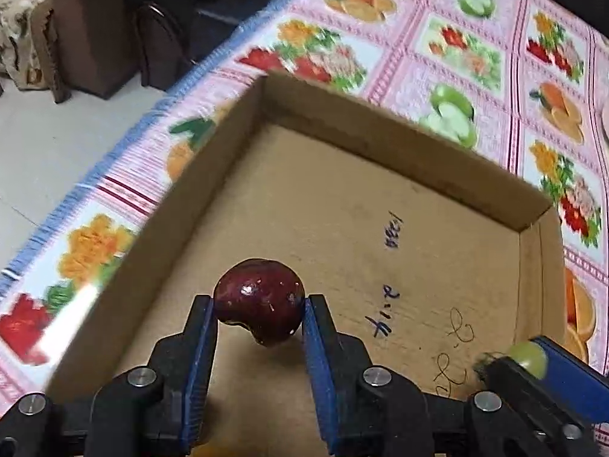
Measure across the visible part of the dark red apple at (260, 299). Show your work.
Real size ≈ 2.3 cm
Endpoints: (245, 327), (281, 263)
Apparent size = sqrt((281 - 245)^2 + (327 - 263)^2) = 73 px
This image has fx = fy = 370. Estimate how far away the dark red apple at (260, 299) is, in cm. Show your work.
Depth = focal length * real size / apparent size = 370 * 2.3 / 73 = 11.7 cm
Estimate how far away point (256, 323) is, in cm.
11.1
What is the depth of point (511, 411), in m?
0.058
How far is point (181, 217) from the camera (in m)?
0.174
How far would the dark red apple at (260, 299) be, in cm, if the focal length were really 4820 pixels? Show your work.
Depth = focal length * real size / apparent size = 4820 * 2.3 / 73 = 151.9 cm
